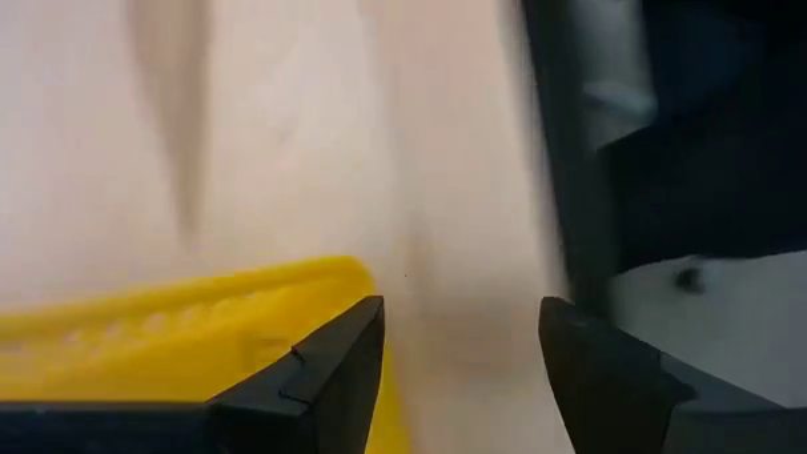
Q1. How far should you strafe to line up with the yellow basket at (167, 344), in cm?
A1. left: 9.2

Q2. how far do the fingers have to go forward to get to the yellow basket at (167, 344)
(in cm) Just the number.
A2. 1.8

